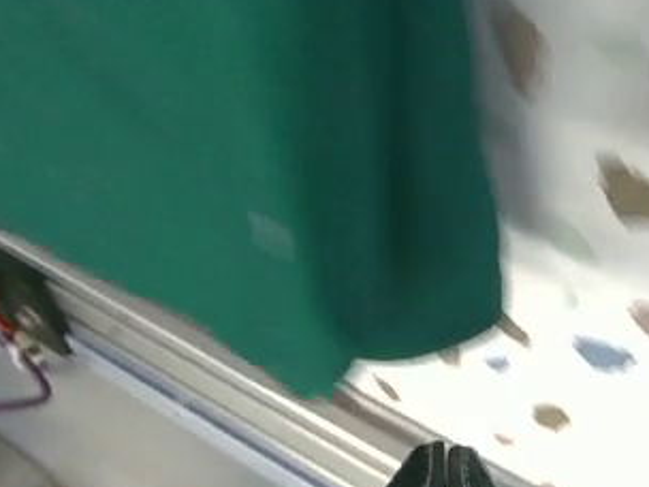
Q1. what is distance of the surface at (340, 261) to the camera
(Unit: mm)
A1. That's 137 mm.

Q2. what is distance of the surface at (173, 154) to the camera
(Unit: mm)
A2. I'd estimate 150 mm.

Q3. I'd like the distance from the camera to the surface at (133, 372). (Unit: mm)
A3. About 489 mm.

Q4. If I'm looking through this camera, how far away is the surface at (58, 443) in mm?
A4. Around 749 mm.

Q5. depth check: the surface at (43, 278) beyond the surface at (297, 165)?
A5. yes

